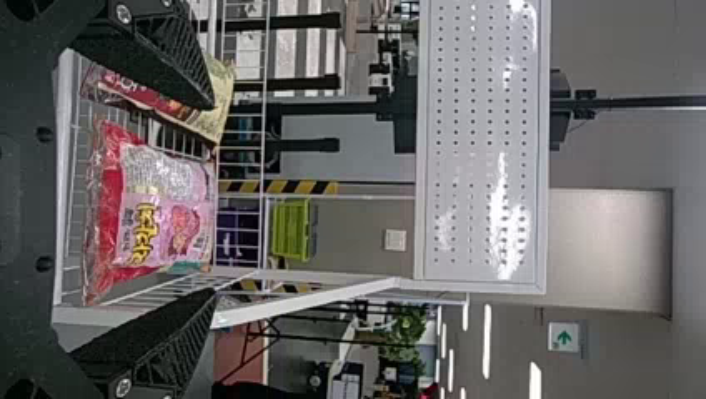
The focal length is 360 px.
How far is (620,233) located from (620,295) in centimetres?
34.5

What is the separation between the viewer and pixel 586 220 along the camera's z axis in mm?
2048

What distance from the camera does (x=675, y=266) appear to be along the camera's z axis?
195.1cm

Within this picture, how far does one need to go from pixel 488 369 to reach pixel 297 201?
2.466m

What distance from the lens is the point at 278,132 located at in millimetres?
2185

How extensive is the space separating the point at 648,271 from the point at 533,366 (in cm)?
155.0

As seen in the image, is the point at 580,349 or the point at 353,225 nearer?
the point at 353,225

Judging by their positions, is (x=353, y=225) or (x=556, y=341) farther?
(x=556, y=341)

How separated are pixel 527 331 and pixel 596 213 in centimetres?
153.9

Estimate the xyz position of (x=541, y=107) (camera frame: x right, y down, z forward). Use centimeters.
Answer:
(27.2, -13.5, 53.3)

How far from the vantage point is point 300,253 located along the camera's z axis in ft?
6.395

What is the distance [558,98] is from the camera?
1.396m

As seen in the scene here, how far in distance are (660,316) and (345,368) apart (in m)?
3.532

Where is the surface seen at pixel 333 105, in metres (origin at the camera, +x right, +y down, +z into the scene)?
(-0.104, -0.393, 1.535)

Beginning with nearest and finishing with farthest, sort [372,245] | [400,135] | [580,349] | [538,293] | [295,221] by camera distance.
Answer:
1. [538,293]
2. [400,135]
3. [295,221]
4. [372,245]
5. [580,349]

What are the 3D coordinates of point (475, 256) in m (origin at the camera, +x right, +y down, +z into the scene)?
(0.174, 0.088, 0.537)

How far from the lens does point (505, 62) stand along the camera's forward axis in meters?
0.541

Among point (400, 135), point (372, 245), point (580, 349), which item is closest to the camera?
point (400, 135)

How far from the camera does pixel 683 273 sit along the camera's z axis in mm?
1890

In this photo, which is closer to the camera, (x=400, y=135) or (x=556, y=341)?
(x=400, y=135)

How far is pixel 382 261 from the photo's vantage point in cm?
221.1

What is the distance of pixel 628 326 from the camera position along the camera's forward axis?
230.3cm

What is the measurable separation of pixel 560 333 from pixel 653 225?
51.52 inches
